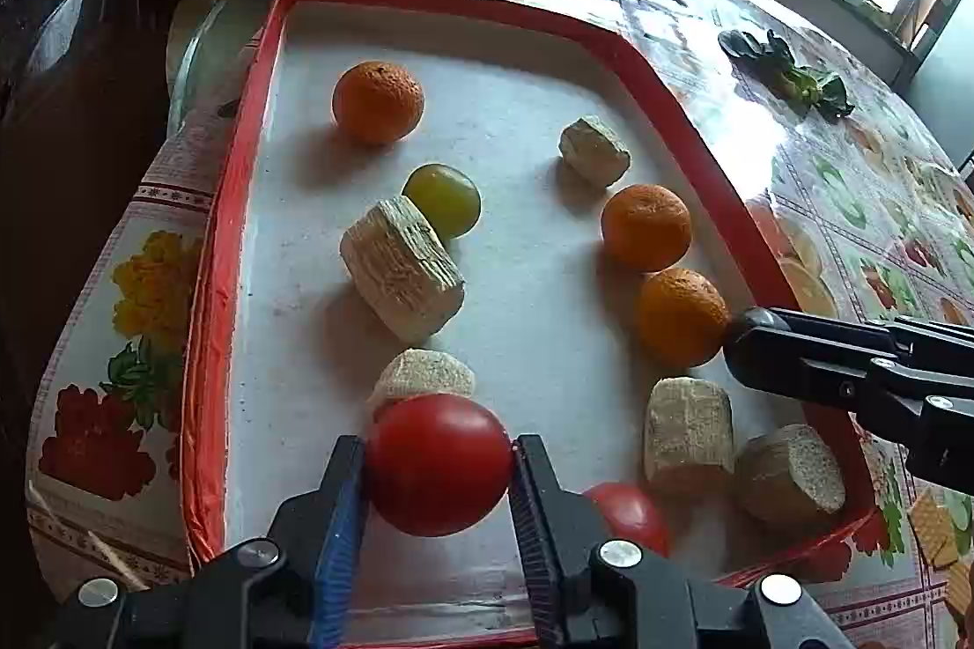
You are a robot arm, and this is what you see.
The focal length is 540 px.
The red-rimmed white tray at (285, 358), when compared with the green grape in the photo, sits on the left.
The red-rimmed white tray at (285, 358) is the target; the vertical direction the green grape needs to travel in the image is down.
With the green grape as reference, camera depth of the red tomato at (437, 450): closer.
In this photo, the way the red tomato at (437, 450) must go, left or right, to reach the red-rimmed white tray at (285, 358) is left.
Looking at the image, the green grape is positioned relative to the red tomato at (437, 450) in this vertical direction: up.
